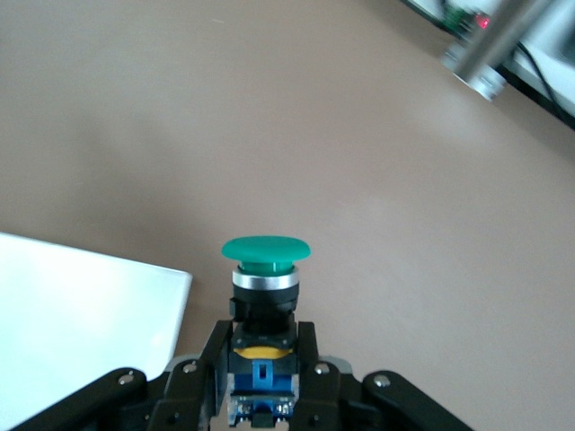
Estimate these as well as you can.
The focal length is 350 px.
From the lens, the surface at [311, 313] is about 42.9 cm away.
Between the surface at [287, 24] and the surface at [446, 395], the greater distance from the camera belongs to the surface at [287, 24].
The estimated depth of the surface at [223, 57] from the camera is 48.7 cm.
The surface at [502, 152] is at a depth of 44.2 cm.
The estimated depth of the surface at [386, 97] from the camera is 46.3 cm.
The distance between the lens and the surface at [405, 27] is 47.7 cm.
